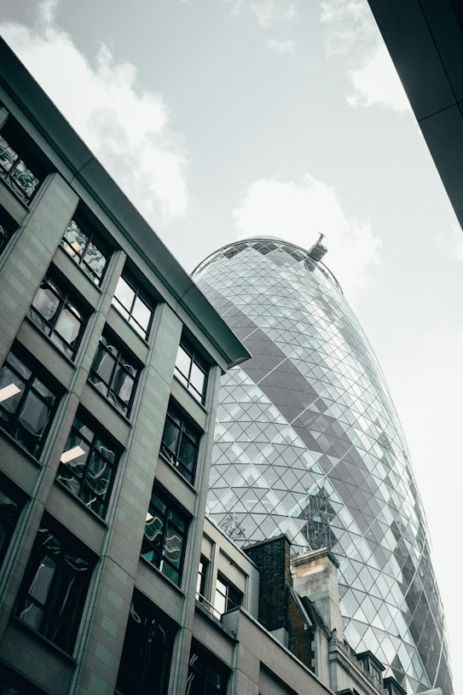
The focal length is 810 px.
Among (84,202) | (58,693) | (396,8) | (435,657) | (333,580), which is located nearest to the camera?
(396,8)

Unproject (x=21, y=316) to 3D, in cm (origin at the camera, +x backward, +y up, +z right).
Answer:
(-1822, 66, -455)

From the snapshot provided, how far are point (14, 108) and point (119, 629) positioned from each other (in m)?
12.8

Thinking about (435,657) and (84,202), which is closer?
(84,202)

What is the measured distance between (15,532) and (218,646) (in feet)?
23.5

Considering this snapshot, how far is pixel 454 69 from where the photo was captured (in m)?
7.57

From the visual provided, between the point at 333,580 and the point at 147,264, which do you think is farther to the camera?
the point at 333,580

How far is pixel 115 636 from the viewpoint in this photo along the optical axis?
1655 cm

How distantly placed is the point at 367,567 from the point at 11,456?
60005 millimetres

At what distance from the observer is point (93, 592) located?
1673 cm

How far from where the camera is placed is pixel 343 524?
73.1 meters

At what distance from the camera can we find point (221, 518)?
72716 mm

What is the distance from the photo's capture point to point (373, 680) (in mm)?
31793

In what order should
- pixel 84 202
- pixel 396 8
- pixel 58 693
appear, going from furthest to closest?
pixel 84 202 → pixel 58 693 → pixel 396 8

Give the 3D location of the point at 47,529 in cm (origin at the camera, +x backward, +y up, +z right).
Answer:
(-1658, -366, -366)

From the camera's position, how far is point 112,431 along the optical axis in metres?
19.9

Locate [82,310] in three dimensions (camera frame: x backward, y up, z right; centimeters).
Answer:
(-2107, 92, -376)

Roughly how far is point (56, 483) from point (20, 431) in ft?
4.25

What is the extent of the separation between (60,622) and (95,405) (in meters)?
5.38

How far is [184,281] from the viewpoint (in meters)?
25.2

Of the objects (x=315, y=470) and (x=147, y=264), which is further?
(x=315, y=470)

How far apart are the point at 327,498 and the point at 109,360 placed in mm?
56519

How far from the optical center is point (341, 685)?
87.3 ft
